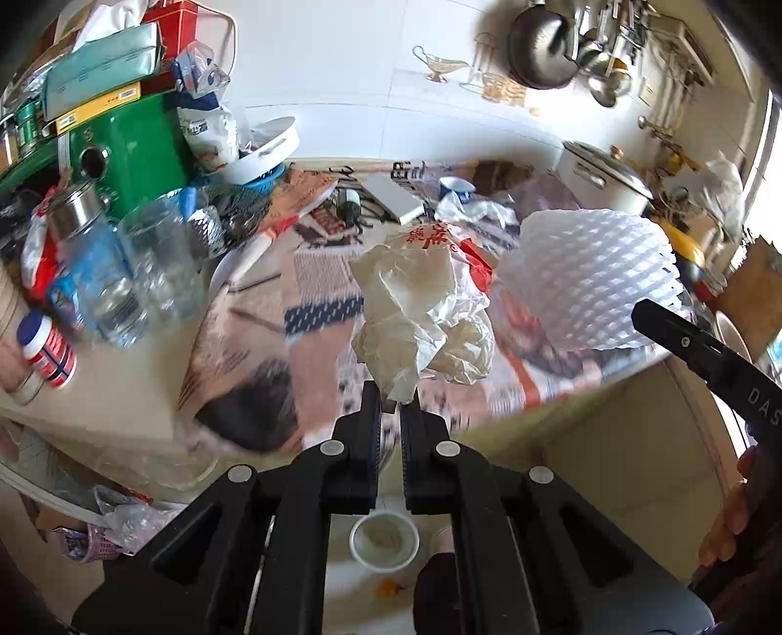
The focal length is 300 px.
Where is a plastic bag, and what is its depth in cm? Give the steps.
Location: (424, 281)
Endpoints: (366, 316), (484, 309)
Size in pixels = √((484 − 366)² + (316 − 309)²) = 118 px
Real size ≈ 4.8 cm
Distance = focal length × real size ÷ size in pixels = 300 × 4.8 ÷ 118 = 12.2 cm
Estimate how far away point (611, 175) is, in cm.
43.7
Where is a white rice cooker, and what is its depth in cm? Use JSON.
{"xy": [601, 181], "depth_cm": 45.6}
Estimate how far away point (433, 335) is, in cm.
11.0
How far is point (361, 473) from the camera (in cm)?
7.3
